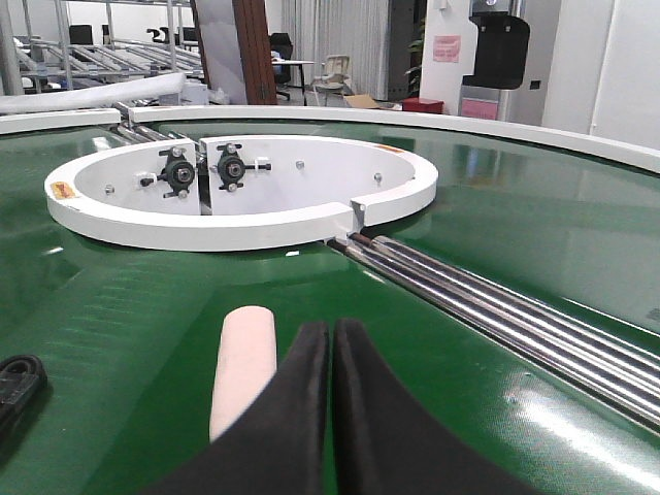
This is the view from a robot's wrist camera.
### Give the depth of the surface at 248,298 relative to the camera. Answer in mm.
approximately 524 mm

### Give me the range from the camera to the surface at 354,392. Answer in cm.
approximately 8.5 cm

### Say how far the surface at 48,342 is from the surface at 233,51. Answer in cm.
approximately 184.9 cm

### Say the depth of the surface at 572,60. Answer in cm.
approximately 335.7 cm

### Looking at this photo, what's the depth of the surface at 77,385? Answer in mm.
approximately 391 mm

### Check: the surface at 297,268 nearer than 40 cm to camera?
no

